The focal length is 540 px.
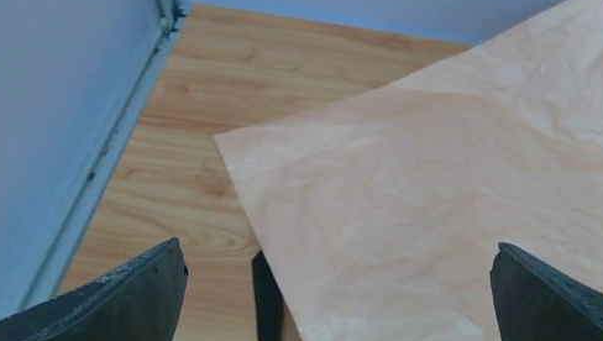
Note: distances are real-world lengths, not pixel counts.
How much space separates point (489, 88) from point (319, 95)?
0.656ft

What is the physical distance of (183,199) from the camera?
0.541 metres

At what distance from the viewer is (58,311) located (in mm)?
96

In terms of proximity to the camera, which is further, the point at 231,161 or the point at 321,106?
the point at 321,106

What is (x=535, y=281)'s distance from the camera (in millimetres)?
112

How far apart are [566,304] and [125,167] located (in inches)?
20.55

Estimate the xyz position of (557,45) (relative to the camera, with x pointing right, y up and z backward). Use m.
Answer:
(0.290, 0.142, -0.587)

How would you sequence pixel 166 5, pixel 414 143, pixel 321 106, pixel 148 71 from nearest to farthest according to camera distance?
pixel 414 143, pixel 321 106, pixel 148 71, pixel 166 5

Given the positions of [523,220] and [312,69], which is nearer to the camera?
[523,220]

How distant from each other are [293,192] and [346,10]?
0.909ft

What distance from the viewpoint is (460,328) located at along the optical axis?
1.500 ft

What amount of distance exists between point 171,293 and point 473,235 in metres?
0.429

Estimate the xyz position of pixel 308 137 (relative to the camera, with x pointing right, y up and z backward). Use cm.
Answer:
(0.9, 3.5, -58.3)

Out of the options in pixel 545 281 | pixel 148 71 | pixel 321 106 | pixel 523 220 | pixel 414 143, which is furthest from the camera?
pixel 148 71

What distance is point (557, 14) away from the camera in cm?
58.3

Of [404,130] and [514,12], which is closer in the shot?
[404,130]

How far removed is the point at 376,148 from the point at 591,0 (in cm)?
29.1

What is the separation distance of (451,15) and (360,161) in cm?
24.3

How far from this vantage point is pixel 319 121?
59.8 cm

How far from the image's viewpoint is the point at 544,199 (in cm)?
53.9

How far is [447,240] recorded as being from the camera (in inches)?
20.06

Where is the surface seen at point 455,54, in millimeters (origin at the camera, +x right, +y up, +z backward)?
(196, 146, -668)

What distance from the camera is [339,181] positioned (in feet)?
1.799
